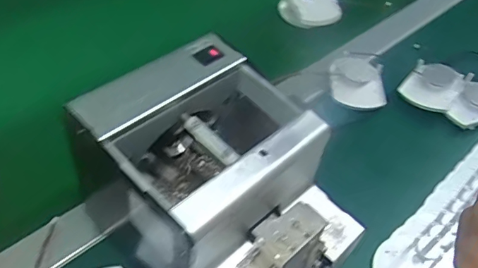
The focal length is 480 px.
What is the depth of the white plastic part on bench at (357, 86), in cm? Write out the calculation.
Edges: (329, 83), (383, 83)
True size ≈ 6.3 cm
Apparent size = 383 − 329 = 54 px
Depth = focal length × true size ÷ apparent size = 480 × 6.3 ÷ 54 = 56.0 cm
